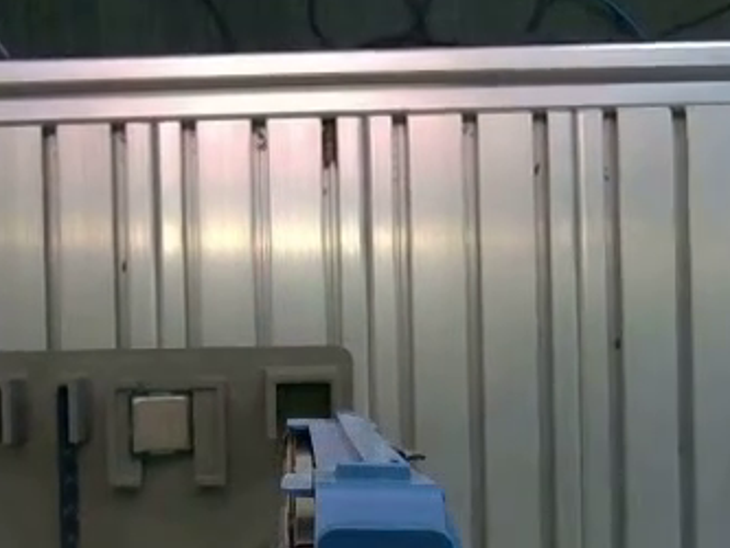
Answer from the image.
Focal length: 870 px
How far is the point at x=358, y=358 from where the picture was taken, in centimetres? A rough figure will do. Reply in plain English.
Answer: Maybe 49 centimetres.
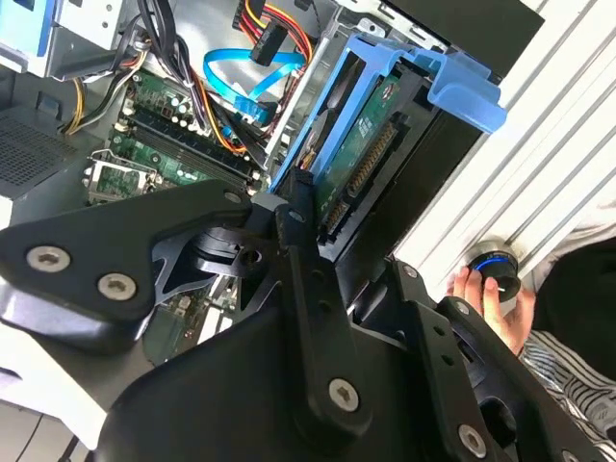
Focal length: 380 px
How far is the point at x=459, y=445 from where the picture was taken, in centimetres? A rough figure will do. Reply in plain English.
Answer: Maybe 6 centimetres.
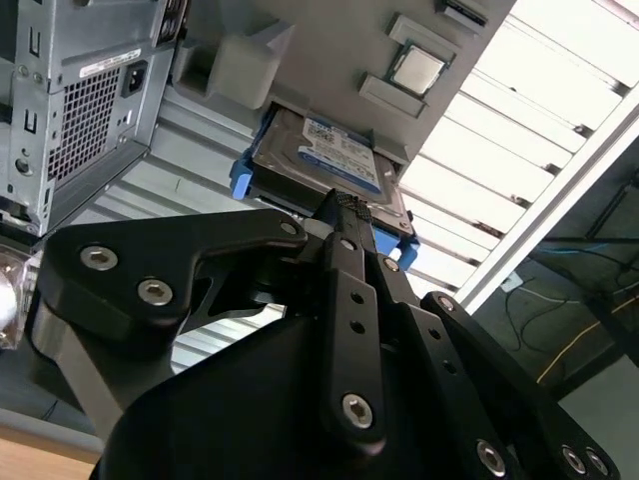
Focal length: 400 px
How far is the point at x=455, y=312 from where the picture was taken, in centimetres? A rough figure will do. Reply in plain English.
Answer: Maybe 12 centimetres.
